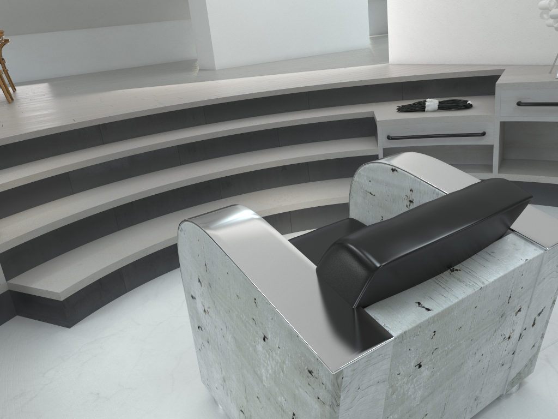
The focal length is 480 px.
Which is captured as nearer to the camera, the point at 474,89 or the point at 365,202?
the point at 365,202

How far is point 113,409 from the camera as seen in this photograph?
61.5 inches

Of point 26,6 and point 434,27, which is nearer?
point 434,27

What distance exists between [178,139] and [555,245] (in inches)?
93.0

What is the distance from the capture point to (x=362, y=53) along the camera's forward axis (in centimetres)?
646

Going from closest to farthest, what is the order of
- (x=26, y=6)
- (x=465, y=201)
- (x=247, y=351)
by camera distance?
(x=465, y=201)
(x=247, y=351)
(x=26, y=6)

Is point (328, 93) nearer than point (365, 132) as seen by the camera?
No

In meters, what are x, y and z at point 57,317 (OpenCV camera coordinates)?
(-0.95, 0.53, 2.07)

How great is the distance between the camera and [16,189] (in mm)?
2517

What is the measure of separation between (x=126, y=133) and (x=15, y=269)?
1303 millimetres

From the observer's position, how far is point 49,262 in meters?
2.31

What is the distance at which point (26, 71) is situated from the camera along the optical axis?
9.99 metres

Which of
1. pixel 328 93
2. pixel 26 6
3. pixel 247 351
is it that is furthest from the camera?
pixel 26 6

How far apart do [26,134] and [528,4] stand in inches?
130

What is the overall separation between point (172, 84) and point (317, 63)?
172 centimetres

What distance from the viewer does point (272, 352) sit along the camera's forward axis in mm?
1028

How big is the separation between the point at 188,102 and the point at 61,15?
7.92 m

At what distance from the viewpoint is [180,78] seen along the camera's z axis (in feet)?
18.8

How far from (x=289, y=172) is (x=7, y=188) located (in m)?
1.56

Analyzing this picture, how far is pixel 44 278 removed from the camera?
84.6 inches

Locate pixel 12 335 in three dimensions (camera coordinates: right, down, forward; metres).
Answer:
(-1.13, 0.60, 2.05)

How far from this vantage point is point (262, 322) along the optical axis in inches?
40.4

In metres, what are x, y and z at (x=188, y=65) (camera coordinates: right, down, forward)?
(-1.64, -2.33, 8.72)
